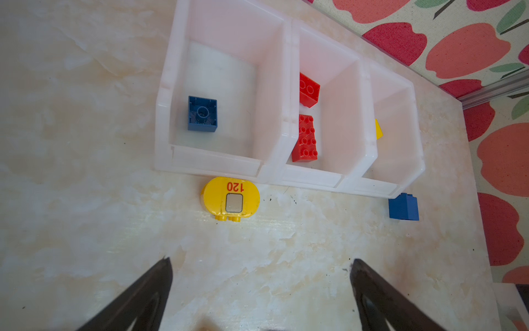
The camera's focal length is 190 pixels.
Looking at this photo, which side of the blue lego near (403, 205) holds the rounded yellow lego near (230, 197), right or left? left
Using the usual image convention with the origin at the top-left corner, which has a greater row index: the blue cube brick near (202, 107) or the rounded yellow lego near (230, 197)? the rounded yellow lego
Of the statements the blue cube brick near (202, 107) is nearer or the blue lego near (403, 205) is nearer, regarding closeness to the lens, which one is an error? the blue lego is nearer
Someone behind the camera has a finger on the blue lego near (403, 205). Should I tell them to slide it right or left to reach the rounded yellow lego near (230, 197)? left
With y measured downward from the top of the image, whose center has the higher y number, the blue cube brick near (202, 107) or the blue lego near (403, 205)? the blue lego
